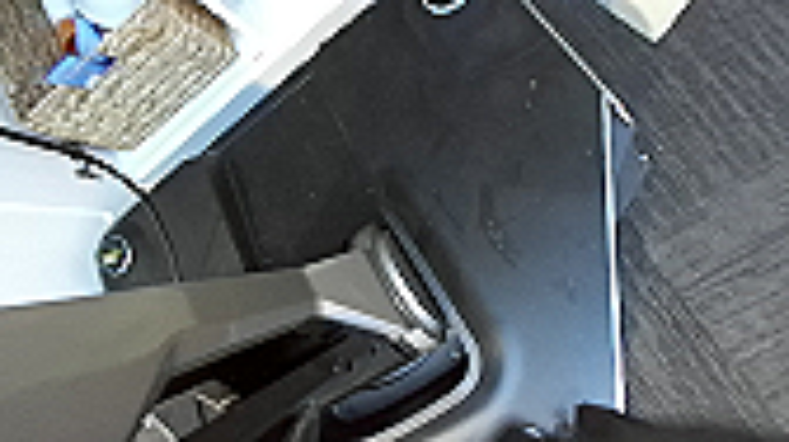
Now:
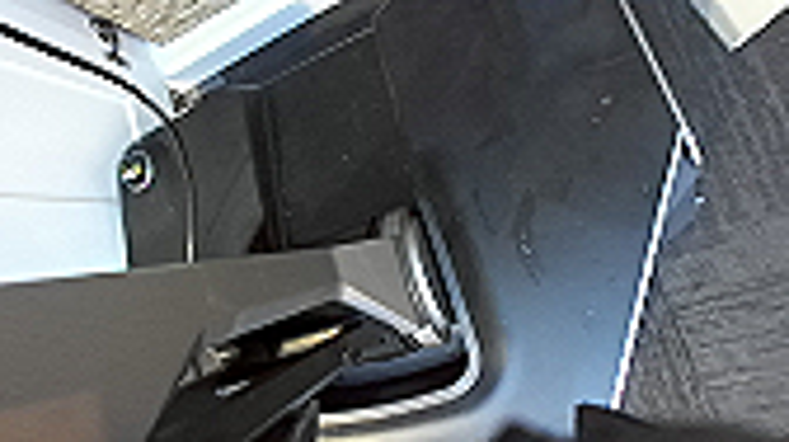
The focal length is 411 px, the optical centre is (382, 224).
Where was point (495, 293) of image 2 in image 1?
[478, 286]
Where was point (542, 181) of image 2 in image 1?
[494, 170]
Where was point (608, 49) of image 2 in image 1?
[522, 41]
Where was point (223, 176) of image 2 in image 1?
[199, 240]
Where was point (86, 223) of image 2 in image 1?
hidden
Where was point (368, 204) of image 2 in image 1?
[342, 233]
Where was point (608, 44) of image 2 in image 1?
[520, 37]
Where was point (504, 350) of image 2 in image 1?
[499, 337]
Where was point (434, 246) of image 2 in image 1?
[408, 253]
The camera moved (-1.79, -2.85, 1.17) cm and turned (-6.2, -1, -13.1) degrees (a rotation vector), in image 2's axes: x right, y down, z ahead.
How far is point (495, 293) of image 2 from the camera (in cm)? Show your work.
In image 1: (478, 286)
Lens distortion: small
With the camera's turn undone = (478, 286) rotated by (6.2, 1, 13.1) degrees = (473, 262)
Shift in y = 262 - 293 = -31 px
Pixels from centre = 262 - 224 = 38 px
Depth = (focal length * move down - pixels from centre * move ahead) / shift = (411 * (-2.85) - 38 * 1.17) / (-31) = (-1171.35 - 44.46) / (-31) = -1215.81 / (-31) = 39.2 cm
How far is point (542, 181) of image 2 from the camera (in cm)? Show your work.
In image 1: (494, 170)
Lens distortion: small
With the camera's turn undone = (494, 170) rotated by (6.2, 1, 13.1) degrees = (518, 152)
Shift in y = 152 - 181 = -29 px
Pixels from centre = 152 - 224 = -72 px
Depth = (focal length * move down - pixels from centre * move ahead) / shift = (411 * (-2.85) - (-72) * 1.17) / (-29) = (-1171.35 - (-84.24)) / (-29) = -1087.11 / (-29) = 37.5 cm
